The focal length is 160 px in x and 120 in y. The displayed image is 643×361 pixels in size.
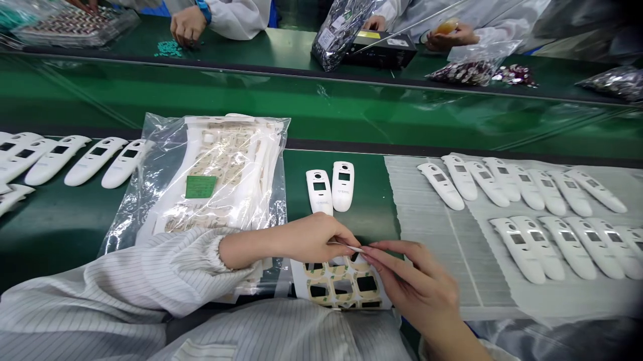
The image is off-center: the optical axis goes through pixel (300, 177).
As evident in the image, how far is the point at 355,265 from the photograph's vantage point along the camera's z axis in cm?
21.3

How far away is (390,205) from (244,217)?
0.906 feet

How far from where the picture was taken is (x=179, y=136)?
0.328 m

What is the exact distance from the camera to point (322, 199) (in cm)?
28.9

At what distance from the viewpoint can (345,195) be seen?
292mm

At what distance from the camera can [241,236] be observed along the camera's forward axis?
0.595 feet

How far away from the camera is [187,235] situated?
180 millimetres

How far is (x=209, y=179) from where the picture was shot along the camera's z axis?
0.888ft

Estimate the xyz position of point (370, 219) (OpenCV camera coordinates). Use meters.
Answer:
(0.132, 0.105, 0.294)

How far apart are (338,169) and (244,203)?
198mm

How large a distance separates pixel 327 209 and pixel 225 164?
218 millimetres

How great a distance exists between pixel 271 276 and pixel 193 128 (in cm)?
36.8

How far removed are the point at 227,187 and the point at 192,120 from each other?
177 mm

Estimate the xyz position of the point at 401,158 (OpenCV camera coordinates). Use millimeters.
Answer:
(233, -60, 358)

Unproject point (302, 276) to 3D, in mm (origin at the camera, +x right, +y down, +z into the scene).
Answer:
(4, 175, 209)

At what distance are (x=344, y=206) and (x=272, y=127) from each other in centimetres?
25.7

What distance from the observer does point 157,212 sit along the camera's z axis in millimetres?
250

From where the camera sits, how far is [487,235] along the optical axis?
0.938ft
